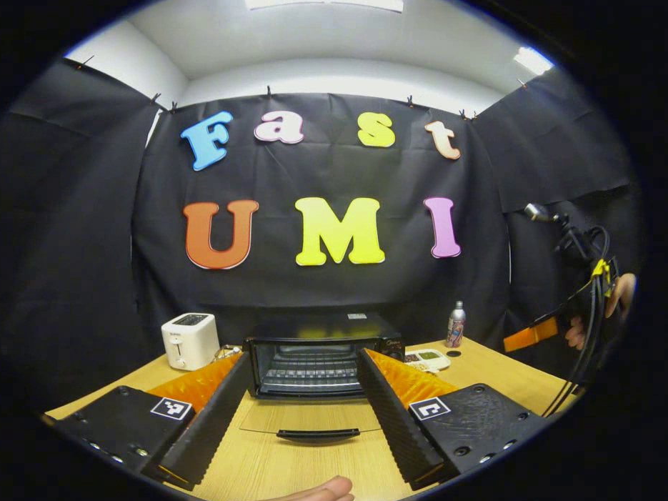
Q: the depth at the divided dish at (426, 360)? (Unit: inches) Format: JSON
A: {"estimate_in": 22.0}
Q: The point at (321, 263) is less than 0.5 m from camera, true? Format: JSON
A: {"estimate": false}
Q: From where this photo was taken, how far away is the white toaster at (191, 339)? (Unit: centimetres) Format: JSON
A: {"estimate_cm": 46.3}
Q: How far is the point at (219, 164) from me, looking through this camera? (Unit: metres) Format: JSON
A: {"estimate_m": 0.807}
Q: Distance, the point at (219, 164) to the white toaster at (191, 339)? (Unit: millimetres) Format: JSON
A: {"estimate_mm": 768}
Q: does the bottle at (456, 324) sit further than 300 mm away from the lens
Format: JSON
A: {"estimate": true}
